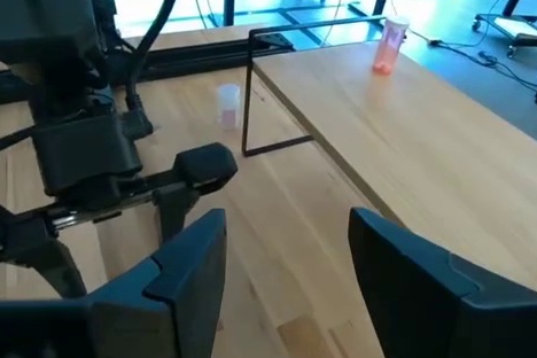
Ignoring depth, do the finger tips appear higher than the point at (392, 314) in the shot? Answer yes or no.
yes
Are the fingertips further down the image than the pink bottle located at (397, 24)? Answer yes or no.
yes
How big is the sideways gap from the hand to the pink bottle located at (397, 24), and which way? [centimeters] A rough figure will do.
right 13 cm
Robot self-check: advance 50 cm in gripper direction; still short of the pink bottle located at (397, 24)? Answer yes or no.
no
